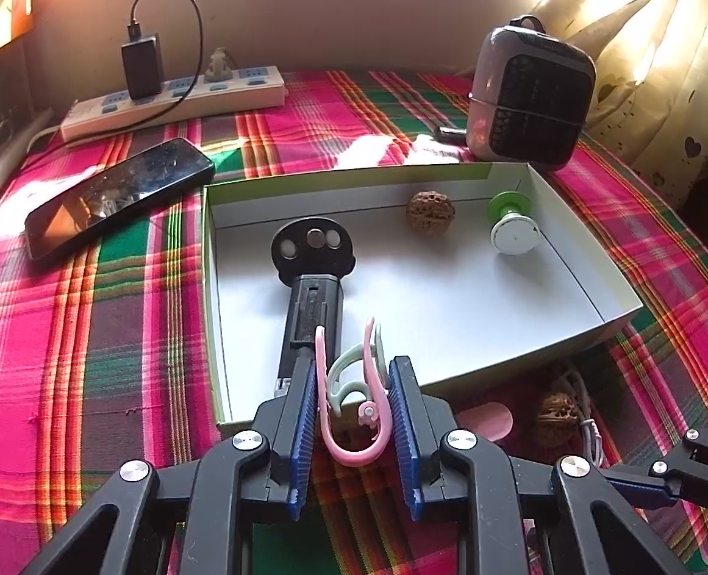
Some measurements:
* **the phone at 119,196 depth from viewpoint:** 23.6cm
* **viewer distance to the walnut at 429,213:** 23.4cm
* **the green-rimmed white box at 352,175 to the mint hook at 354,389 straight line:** 15.0cm
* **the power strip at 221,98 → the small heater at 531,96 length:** 30.1cm
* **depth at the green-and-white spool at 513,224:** 22.6cm
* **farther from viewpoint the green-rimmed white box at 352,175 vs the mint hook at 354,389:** The green-rimmed white box
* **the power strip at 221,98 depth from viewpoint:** 33.8cm
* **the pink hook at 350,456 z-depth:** 10.5cm
